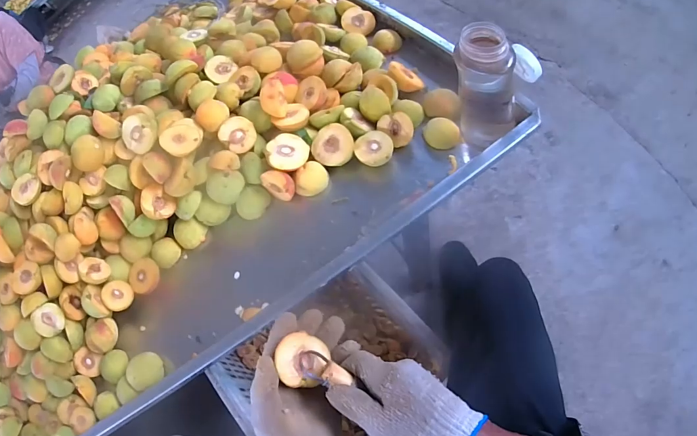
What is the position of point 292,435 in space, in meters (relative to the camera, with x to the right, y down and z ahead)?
(-0.046, 0.199, 0.331)

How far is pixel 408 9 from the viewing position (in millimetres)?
1545

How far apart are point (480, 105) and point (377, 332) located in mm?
536

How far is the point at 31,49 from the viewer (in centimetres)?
113.0

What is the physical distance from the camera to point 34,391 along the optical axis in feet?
1.746

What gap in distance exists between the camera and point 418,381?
0.336 metres

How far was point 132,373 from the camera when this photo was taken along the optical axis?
0.560 m

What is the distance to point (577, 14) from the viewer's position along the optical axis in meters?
1.336

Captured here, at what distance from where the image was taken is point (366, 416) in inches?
12.79

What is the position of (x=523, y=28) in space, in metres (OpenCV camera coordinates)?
(0.705, -0.749, 1.355)

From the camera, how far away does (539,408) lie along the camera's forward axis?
390mm

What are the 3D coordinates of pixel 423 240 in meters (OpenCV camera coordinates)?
(0.173, 0.050, 0.926)

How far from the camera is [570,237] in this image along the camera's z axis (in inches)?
38.88
